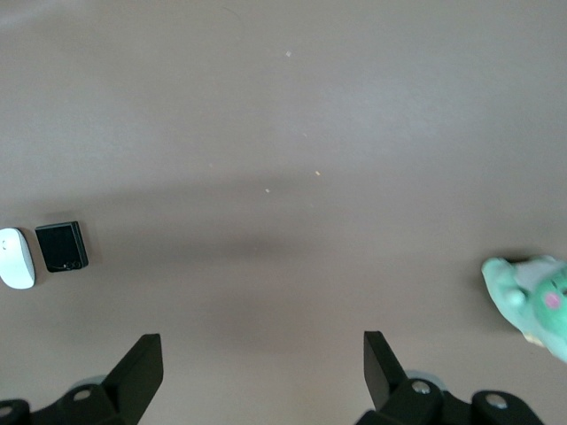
Work out how far point (217, 161) is from the camera's viewpoint. (Unit: cm)
53.9 cm.
For this image, determine the depth of point (343, 269). (Unit: cm)
55.1 cm.
Is point (165, 330) set back farther from the camera than point (442, 227)?
Yes.
So how far away from us is point (523, 289) in this picture? (Unit: cm)
43.6 cm.
Point (343, 269) from point (523, 289), distance? (Unit: cm)
24.2 cm.
distance camera point (307, 82)
(Unit: cm)
49.9 cm.
How far away from the viewer does point (274, 359) sit? (Unit: cm)
59.8 cm.
How far are point (307, 82) and point (274, 359) from each other? (Unit: cm)
45.9 cm.
